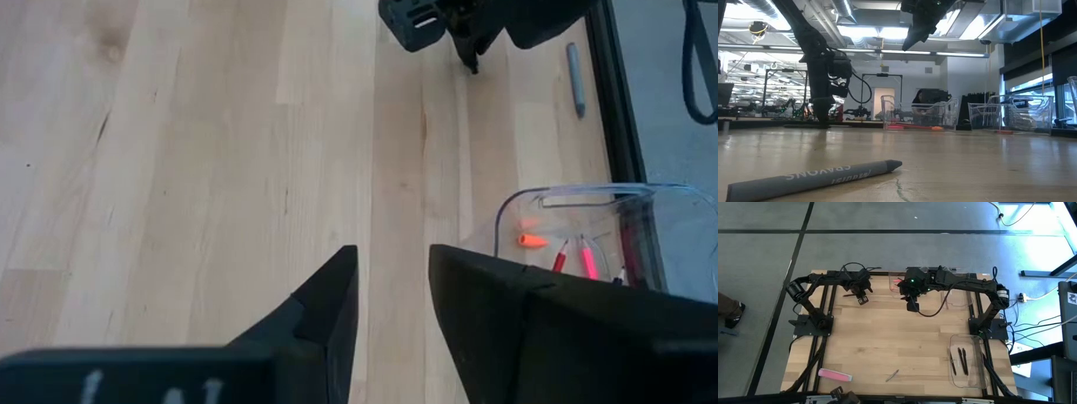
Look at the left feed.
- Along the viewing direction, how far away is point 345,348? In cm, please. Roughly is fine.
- about 8 centimeters
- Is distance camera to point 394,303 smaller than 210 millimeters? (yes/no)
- no
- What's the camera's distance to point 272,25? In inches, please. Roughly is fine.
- about 15 inches
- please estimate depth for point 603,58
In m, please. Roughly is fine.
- about 0.40 meters
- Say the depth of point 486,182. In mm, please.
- about 362 millimeters
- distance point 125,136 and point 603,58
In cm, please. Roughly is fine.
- about 48 centimeters
